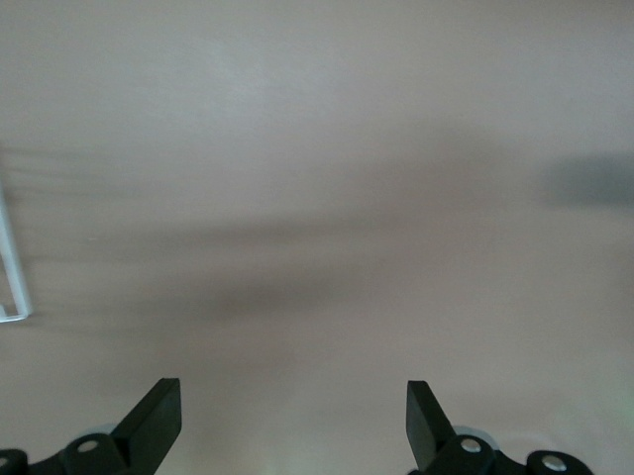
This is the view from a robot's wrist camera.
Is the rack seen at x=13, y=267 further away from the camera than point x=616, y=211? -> No
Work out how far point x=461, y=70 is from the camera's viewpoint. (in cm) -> Around 52.5 centimeters
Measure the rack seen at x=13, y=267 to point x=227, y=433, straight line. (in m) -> Around 0.382 meters
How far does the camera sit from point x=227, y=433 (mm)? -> Around 599 millimeters
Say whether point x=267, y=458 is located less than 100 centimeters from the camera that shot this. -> Yes
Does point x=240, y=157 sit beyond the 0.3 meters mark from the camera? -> Yes
